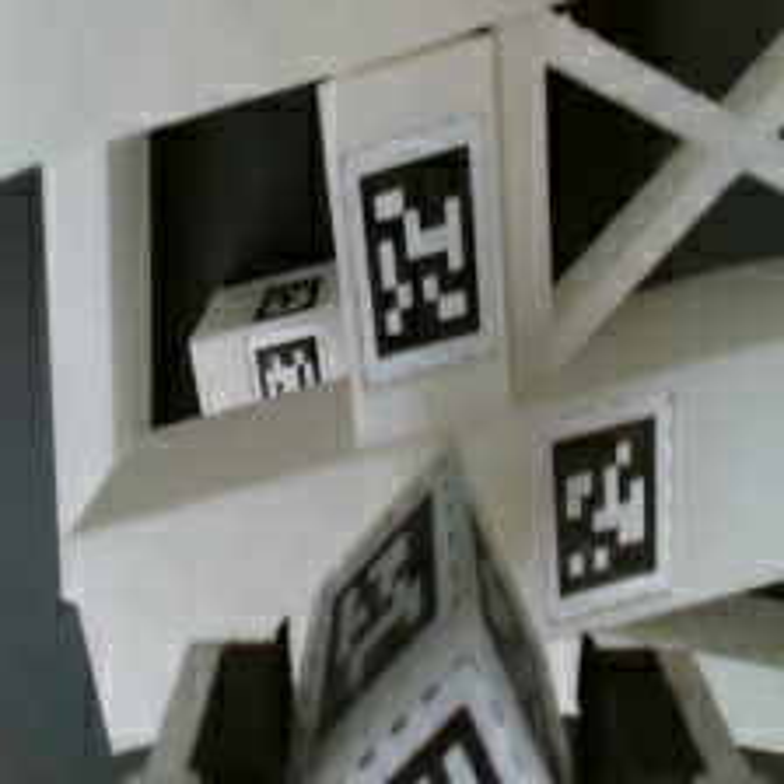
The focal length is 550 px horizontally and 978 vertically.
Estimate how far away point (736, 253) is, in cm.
19.8
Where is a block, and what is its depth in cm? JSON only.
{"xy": [267, 337], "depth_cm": 16.9}
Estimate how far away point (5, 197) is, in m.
0.193
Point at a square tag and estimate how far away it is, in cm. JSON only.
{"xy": [418, 204], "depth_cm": 9.8}
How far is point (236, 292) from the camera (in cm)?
19.1
